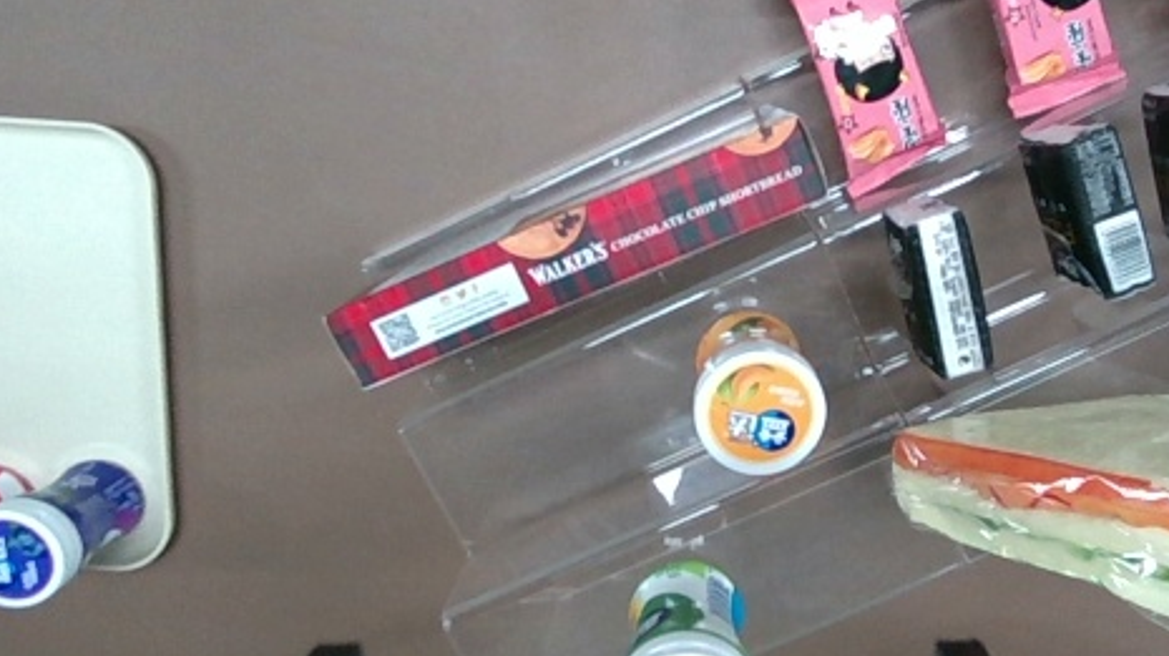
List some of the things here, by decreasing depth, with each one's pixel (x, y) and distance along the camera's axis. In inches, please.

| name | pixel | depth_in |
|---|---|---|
| red plaid box | [752, 182] | 17.2 |
| small black box | [933, 262] | 16.3 |
| small black box | [1084, 197] | 16.1 |
| orange label white bottle | [760, 408] | 15.6 |

